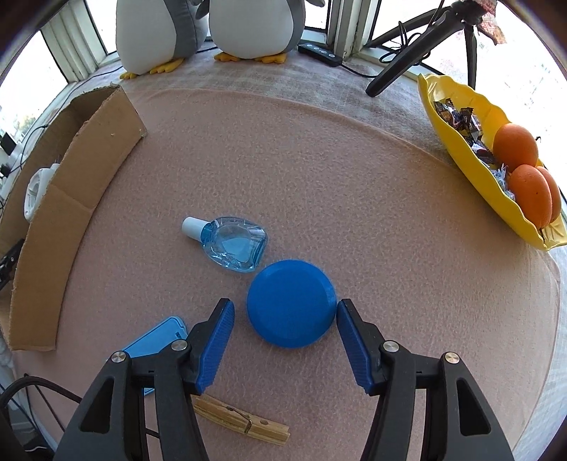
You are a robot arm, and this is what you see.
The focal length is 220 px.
> As seen in the photo, which lies farther from the camera: pixel [236, 188] or pixel [297, 425]?
pixel [236, 188]
> Depth ordering question: pixel [192, 118] in front of pixel [247, 225] relative to the camera? (Y/N)
N
> Give me the range from the camera to pixel [231, 243]. I need it in inches. Roughly is fine. Just the number.
5
> How far does pixel [291, 328] lie from the point of view of this shot? I need it in inches. Roughly is fine. Just the number.
4
> What's the straight distance from pixel [192, 118] over to pixel [267, 136]? I need it in inches. Roughly is fine. Just the number.
3
